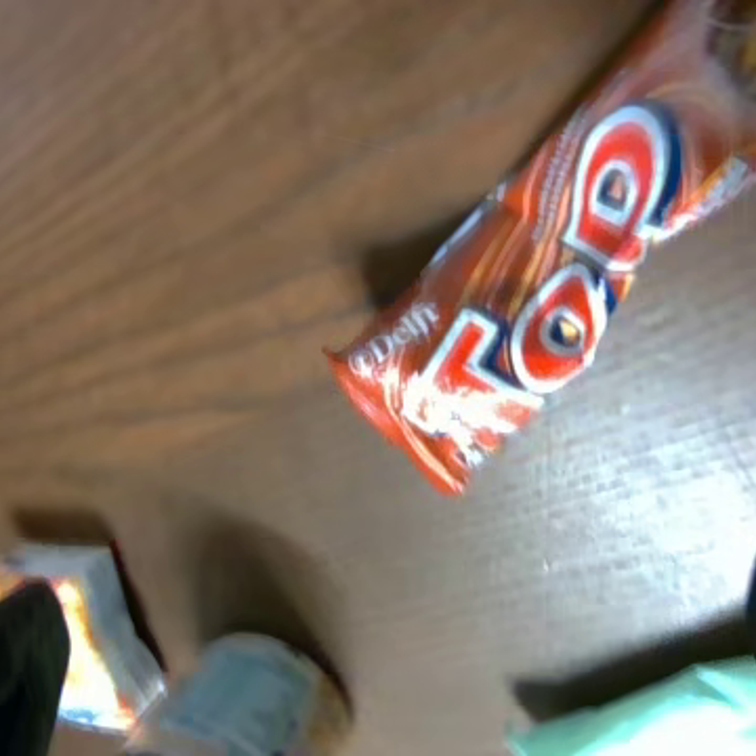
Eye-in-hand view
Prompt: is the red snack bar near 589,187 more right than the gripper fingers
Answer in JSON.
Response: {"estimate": true}

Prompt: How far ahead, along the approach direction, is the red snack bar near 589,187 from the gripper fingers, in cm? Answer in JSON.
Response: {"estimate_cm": 8.0}

